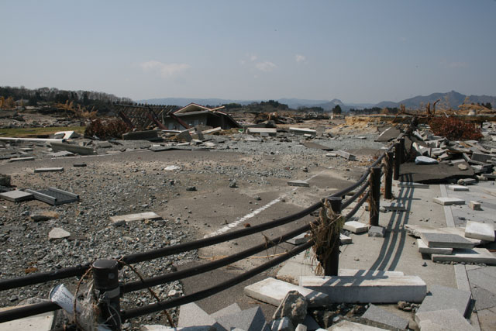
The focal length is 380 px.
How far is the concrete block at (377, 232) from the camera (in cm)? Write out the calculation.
Edge pixels: (367, 232), (385, 232)
Real size ≈ 26.2 cm
Size in pixels = 385 − 367 = 18 px
Distance = focal length × real size / size in pixels = 380 × 26.2 / 18 = 553.1 cm
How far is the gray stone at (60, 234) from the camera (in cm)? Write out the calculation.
Edge pixels: (47, 236), (70, 233)
Real size ≈ 34.7 cm
Size in pixels = √((70 − 47)² + (236 − 233)²) = 23 px
Distance = focal length × real size / size in pixels = 380 × 34.7 / 23 = 573.3 cm
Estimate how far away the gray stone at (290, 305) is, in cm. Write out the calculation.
Edge pixels: (294, 290), (276, 320)
Real size ≈ 28.7 cm
Size in pixels = √((294 − 276)² + (320 − 290)²) = 35 px
Distance = focal length × real size / size in pixels = 380 × 28.7 / 35 = 311.6 cm
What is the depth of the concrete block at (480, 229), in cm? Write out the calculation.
Edge pixels: (464, 228), (495, 234)
Real size ≈ 42.6 cm
Size in pixels = √((495 − 464)² + (234 − 228)²) = 32 px
Distance = focal length × real size / size in pixels = 380 × 42.6 / 32 = 505.9 cm
